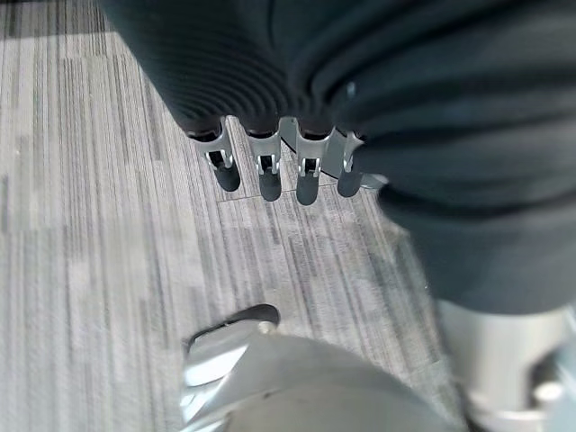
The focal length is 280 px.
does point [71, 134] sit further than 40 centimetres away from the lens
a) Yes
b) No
a
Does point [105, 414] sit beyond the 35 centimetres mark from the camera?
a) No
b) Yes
b
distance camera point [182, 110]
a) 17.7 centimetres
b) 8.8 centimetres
b
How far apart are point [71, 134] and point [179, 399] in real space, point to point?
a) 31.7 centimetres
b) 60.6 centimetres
b
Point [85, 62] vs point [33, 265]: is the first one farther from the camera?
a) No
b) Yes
b
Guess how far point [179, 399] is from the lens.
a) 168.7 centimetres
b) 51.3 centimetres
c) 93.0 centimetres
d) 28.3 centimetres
b
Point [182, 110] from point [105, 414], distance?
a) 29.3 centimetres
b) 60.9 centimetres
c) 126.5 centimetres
b
